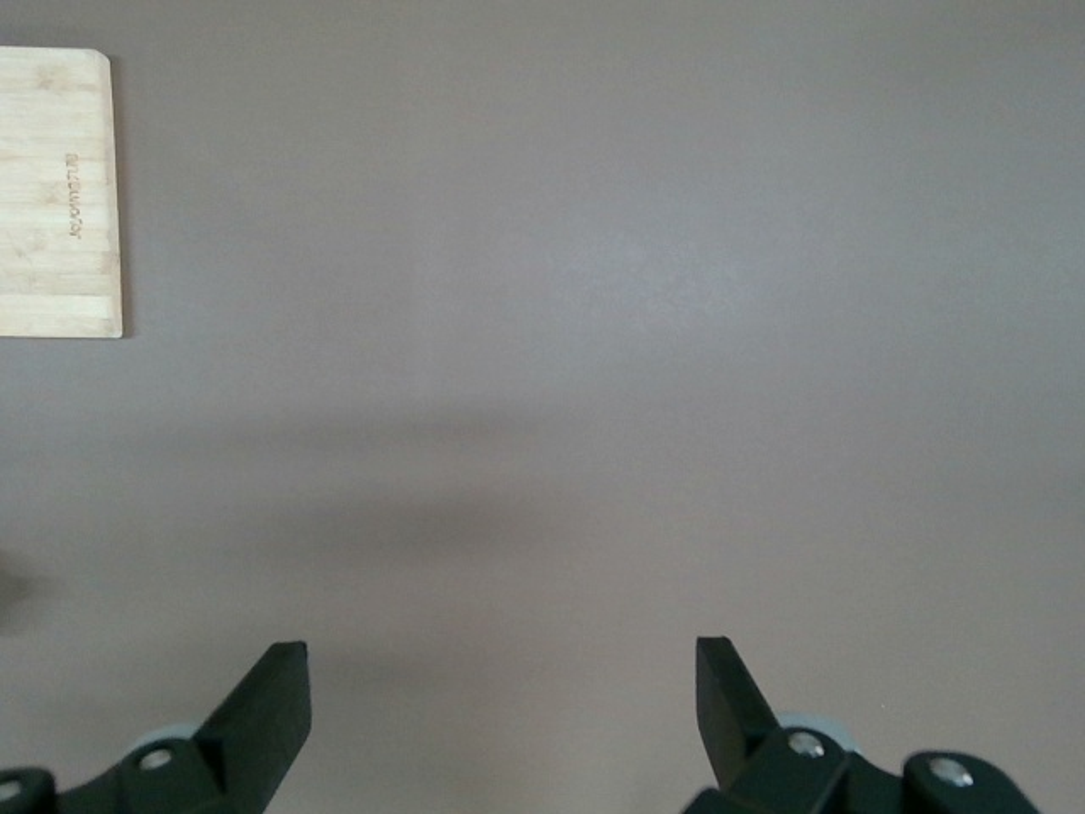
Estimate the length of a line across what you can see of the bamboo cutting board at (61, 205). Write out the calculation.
True size ≈ 23.9 cm
Endpoints: (61, 50), (61, 336)
Size in pixels = 336 - 50 = 286 px
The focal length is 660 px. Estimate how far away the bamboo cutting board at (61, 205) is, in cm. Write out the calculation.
Distance from the camera = focal length × true size / size in pixels = 660 × 23.9 / 286 = 55.2 cm
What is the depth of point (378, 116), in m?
0.560
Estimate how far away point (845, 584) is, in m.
0.604
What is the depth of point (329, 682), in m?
0.616
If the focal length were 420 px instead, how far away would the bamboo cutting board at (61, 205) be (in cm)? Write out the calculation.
Distance from the camera = focal length × true size / size in pixels = 420 × 23.9 / 286 = 35.1 cm
